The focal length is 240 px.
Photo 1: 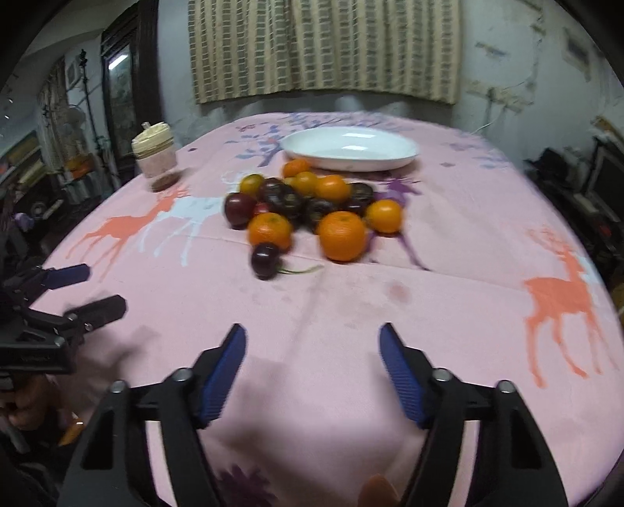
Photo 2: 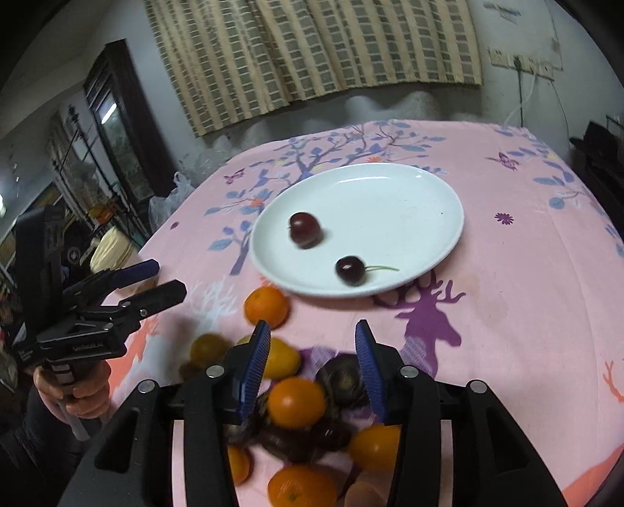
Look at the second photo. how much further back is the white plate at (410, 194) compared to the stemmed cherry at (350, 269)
9.2 centimeters, approximately.

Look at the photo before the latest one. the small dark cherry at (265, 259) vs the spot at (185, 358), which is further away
That would be the small dark cherry at (265, 259).

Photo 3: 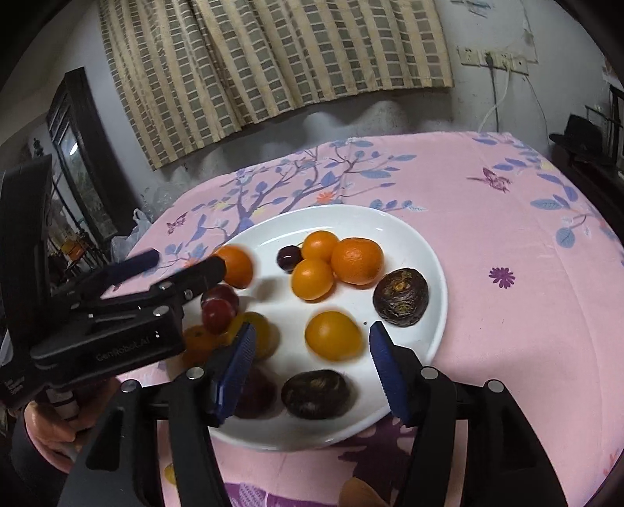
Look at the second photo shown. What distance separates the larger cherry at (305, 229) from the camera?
The camera is 26.9 centimeters from the larger cherry at (305, 229).

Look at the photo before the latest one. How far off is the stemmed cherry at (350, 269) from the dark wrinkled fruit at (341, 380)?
The distance is about 9.6 centimeters.

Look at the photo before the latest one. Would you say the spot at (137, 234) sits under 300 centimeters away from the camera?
yes

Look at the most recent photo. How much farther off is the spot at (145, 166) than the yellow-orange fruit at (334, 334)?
Roughly 93.9 centimeters.

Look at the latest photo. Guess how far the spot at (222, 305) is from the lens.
Its depth is about 18.4 centimeters.

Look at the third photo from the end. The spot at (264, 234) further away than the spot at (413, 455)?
yes

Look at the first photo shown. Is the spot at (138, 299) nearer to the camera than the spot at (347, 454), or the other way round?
The nearer one is the spot at (347, 454).

